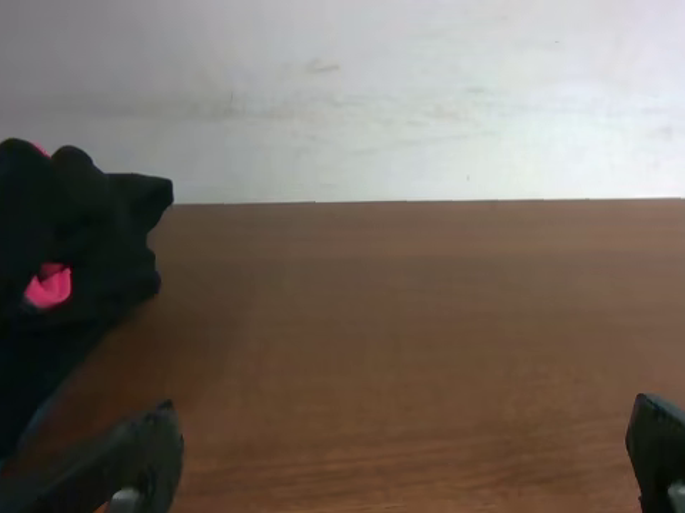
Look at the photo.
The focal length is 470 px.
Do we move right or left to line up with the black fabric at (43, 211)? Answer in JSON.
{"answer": "left"}
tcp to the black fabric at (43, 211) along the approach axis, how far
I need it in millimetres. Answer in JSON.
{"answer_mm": 184}
